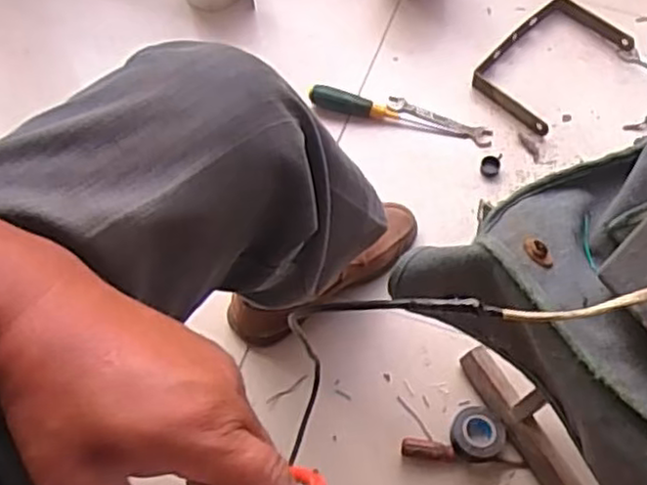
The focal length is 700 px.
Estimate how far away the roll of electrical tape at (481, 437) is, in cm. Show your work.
Edge pixels: (449, 435), (506, 435)
Actual size parallel to the image plane ≈ 6.4 cm
Size in pixels = 506 − 449 = 57 px
Distance from the camera = focal length × actual size ÷ size in pixels = 700 × 6.4 ÷ 57 = 78.6 cm
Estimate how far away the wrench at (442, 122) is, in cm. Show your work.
Edge pixels: (388, 98), (492, 141)
Actual size parallel to the image plane ≈ 16.3 cm
Size in pixels = √((492 − 388)² + (141 − 98)²) = 113 px
Distance from the camera = focal length × actual size ÷ size in pixels = 700 × 16.3 ÷ 113 = 101.0 cm
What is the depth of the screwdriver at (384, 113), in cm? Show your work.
Edge pixels: (309, 90), (444, 131)
Actual size parallel to the image plane ≈ 20.1 cm
Size in pixels = √((444 − 309)² + (131 − 90)²) = 141 px
Distance from the camera = focal length × actual size ÷ size in pixels = 700 × 20.1 ÷ 141 = 99.8 cm
